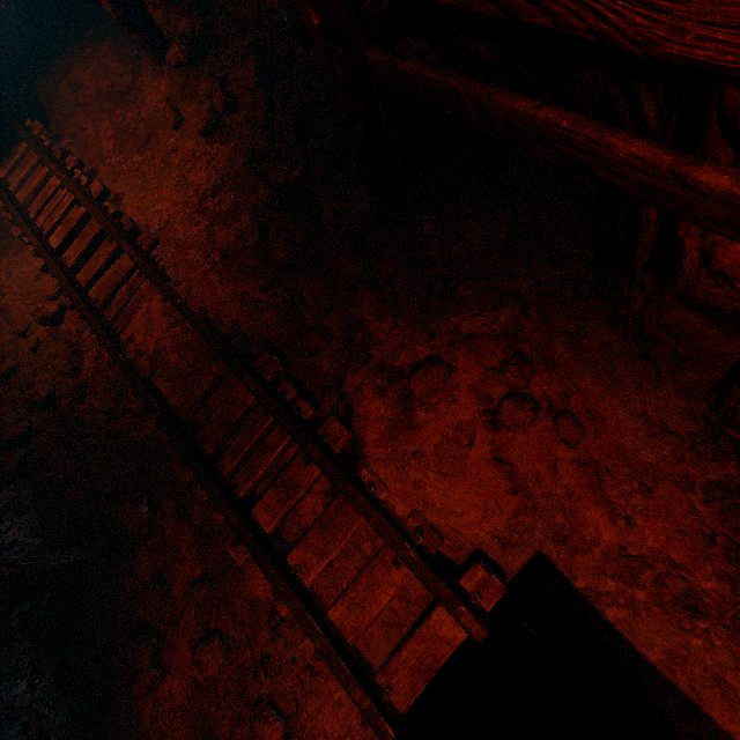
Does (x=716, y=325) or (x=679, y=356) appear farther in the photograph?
(x=679, y=356)

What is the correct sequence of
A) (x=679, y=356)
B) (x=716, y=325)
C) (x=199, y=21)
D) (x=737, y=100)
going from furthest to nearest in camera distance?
(x=199, y=21)
(x=679, y=356)
(x=716, y=325)
(x=737, y=100)

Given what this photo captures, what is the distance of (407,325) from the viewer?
2.66 metres

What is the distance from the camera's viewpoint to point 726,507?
1.88m

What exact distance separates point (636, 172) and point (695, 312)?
0.76 meters

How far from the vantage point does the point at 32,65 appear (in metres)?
6.20

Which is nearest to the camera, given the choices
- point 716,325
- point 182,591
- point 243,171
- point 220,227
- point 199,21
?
point 716,325

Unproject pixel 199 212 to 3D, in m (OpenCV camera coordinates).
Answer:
(-1.63, -1.51, 3.53)

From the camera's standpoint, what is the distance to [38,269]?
409cm

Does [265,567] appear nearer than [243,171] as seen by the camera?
Yes

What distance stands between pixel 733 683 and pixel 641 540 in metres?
0.61

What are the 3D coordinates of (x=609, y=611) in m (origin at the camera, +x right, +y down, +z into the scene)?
(1.20, 1.20, 1.85)

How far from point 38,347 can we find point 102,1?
3.56 meters

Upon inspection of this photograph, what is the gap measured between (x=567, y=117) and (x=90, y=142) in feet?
19.7

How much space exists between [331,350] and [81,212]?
3.48 metres

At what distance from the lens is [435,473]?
7.31 feet

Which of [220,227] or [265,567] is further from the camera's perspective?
[220,227]

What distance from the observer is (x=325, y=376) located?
9.18 ft

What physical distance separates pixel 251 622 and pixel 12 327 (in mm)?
4525

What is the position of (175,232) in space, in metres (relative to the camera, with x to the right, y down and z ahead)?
(-1.87, -1.32, 3.56)

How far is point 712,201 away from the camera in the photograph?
4.28ft

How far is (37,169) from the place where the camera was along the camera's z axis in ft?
15.1

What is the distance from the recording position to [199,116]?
4012 mm
